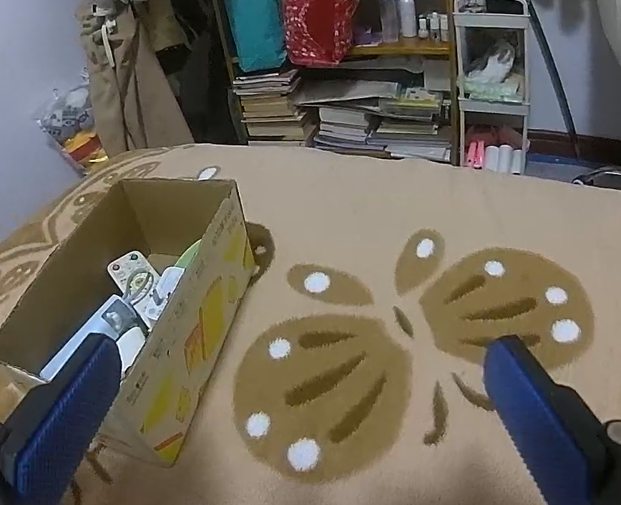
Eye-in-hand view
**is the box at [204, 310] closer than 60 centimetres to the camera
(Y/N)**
Y

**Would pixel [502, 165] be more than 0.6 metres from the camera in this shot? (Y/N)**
Y

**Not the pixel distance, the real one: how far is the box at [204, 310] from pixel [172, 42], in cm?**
117.0 centimetres

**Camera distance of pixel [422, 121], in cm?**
121.9 centimetres

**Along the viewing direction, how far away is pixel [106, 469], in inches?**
12.2 inches

